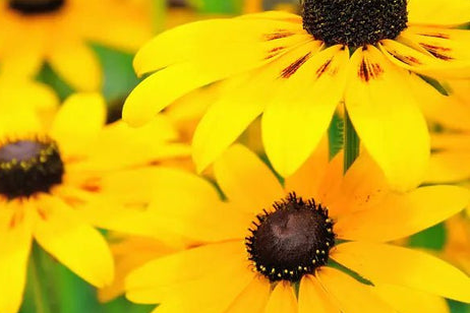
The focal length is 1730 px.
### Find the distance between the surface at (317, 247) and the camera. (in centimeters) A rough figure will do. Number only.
28

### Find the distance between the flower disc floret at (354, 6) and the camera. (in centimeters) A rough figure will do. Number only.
27

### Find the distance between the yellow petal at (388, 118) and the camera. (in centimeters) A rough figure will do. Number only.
25

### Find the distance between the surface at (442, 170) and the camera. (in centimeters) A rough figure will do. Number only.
30

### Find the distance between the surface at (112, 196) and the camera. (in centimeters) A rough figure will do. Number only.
32

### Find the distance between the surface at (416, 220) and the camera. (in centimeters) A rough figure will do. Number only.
28

